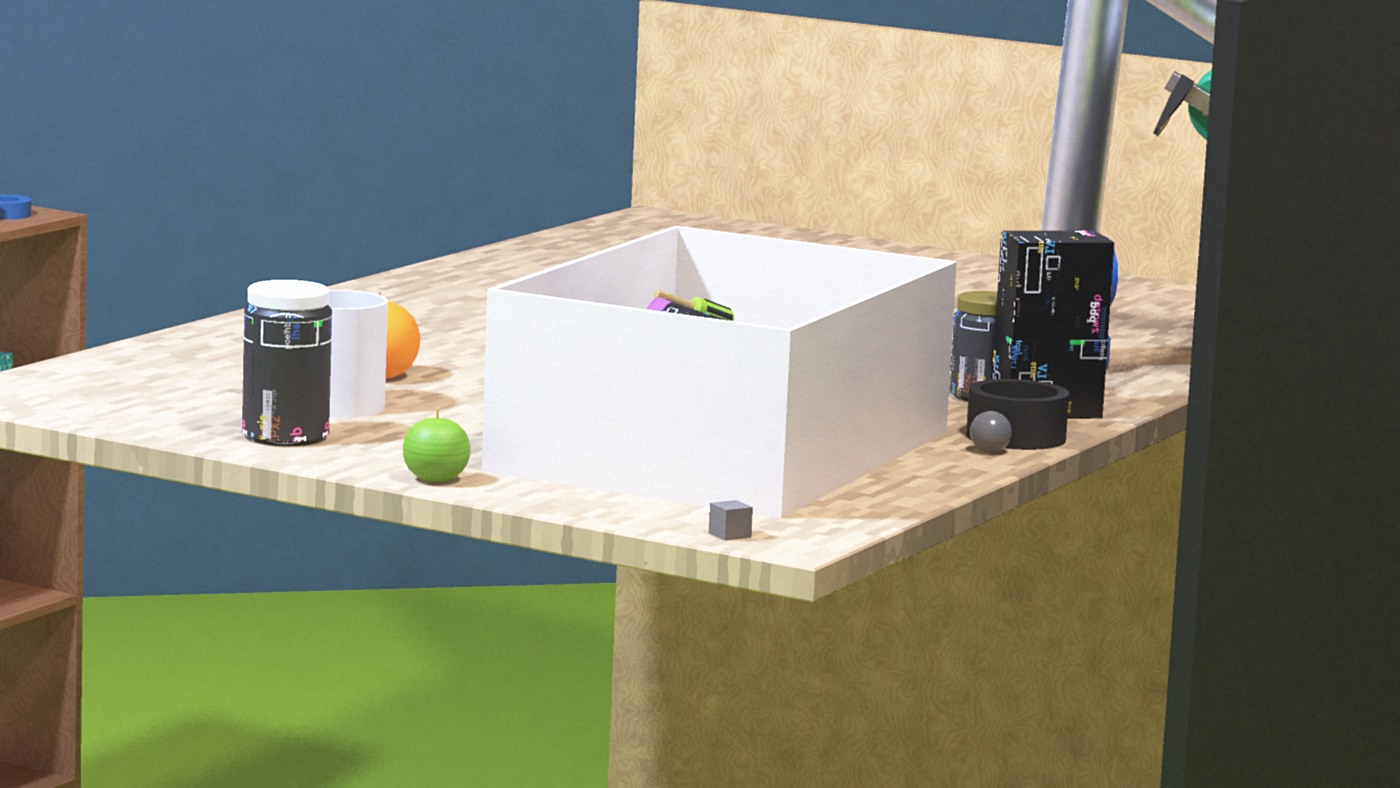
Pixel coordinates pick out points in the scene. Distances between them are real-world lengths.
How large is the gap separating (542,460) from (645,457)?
105 millimetres

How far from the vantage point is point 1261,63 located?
10.508ft

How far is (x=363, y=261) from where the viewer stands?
651.1 cm

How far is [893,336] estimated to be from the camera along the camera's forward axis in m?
3.785

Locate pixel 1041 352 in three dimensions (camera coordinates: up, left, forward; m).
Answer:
(0.041, -0.338, 4.010)

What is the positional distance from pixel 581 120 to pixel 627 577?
1.495 metres

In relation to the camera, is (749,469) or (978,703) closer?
(749,469)

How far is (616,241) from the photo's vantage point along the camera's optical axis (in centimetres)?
486.8

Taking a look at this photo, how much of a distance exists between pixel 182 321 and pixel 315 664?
631 mm

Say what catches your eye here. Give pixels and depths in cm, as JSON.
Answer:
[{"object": "jar", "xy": [287, 363], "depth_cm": 375.3}]

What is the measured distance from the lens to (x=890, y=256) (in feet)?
12.910

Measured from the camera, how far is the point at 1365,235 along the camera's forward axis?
3.480 m

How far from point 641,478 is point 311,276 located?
9.574 ft

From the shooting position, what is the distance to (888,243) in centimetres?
493.3

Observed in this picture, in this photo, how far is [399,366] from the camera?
4.049 meters

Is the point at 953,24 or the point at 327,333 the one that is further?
the point at 953,24

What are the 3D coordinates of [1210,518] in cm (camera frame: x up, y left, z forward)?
(-10.0, -40.9, 325.0)

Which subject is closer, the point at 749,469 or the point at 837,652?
the point at 749,469
